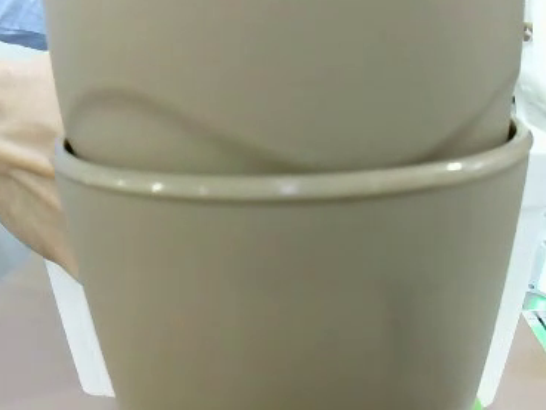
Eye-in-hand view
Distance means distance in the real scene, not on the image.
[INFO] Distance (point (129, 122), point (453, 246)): 4.3 centimeters.
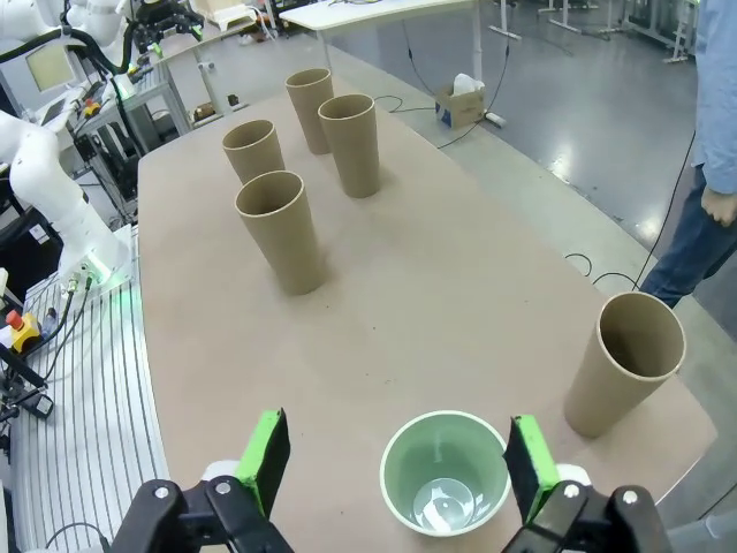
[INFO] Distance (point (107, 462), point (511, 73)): 355.9 centimeters.
